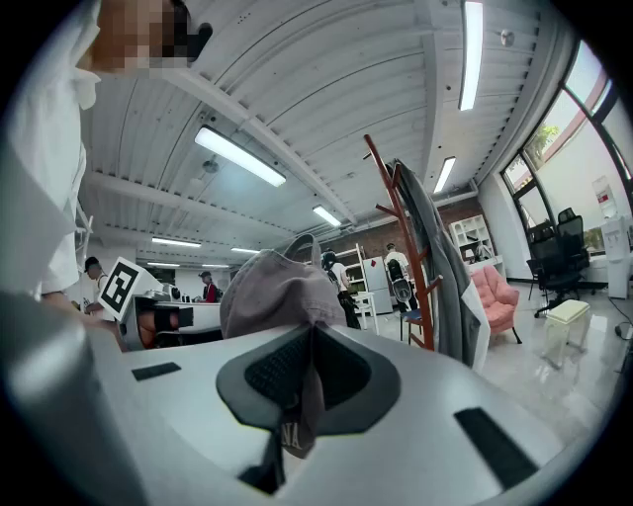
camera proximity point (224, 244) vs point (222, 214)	Point (222, 214)
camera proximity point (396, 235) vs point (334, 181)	Point (334, 181)
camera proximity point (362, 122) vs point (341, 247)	Point (362, 122)
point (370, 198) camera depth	352cm
